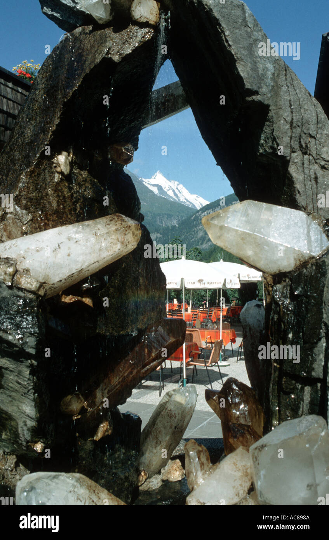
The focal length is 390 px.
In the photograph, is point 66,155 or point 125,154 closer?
point 66,155

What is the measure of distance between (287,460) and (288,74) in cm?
267

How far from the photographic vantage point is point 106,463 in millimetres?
3621

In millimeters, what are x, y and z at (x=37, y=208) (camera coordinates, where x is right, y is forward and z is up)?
(-1093, 3387, 525)

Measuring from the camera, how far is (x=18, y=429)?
285 centimetres

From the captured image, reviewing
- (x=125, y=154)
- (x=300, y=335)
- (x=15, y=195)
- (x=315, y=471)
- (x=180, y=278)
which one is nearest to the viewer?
(x=315, y=471)

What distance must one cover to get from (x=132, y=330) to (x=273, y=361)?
166 centimetres

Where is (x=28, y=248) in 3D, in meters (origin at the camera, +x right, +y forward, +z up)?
(-0.98, 2.84, 0.16)

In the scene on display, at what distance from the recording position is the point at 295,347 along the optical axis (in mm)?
2730

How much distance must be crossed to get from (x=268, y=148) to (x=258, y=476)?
225cm

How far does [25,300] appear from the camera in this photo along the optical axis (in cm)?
274

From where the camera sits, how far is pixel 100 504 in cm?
255

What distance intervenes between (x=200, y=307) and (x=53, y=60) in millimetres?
21680

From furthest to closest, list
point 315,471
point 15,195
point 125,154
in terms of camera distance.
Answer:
point 125,154 → point 15,195 → point 315,471

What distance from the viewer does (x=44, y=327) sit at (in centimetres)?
284

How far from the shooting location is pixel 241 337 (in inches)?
717

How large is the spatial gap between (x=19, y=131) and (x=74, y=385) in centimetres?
239

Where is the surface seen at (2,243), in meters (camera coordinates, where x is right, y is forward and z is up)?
(-1.22, 2.96, 0.20)

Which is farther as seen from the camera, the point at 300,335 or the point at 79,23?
the point at 79,23

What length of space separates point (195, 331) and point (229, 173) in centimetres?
702

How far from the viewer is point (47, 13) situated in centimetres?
396

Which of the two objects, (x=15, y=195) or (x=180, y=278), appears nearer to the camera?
(x=15, y=195)

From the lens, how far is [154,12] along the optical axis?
3395mm
